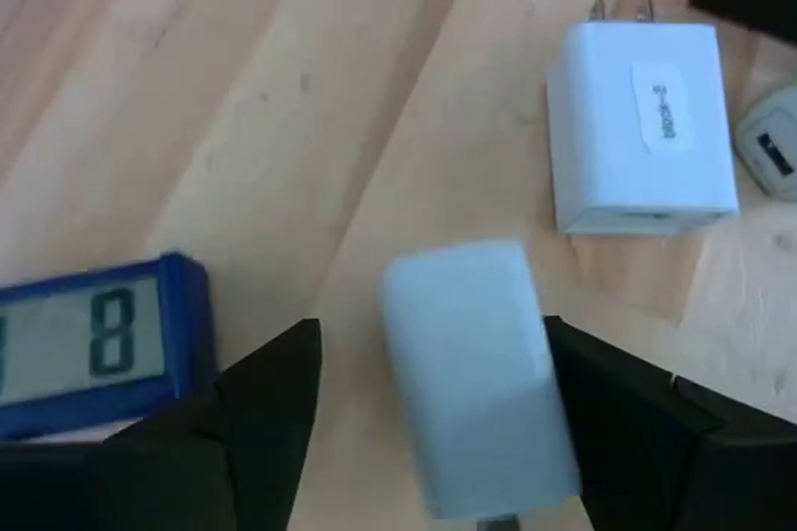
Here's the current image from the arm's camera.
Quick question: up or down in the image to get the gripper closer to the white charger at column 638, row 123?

Up

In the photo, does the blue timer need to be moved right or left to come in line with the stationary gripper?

Right

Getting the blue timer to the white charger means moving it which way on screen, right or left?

Right

